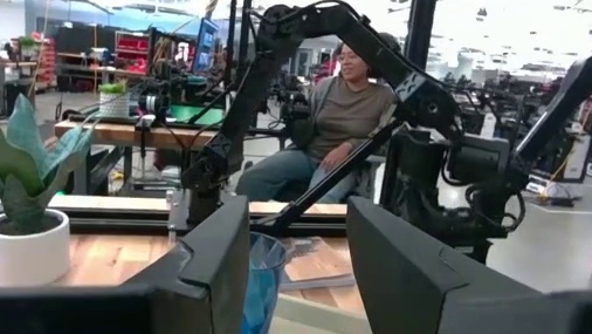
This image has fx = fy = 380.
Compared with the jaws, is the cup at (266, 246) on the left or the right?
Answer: left
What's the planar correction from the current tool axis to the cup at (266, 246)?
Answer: 1.9 cm to the left and 20.0 cm down
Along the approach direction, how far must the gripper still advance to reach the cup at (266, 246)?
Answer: 27.8 cm
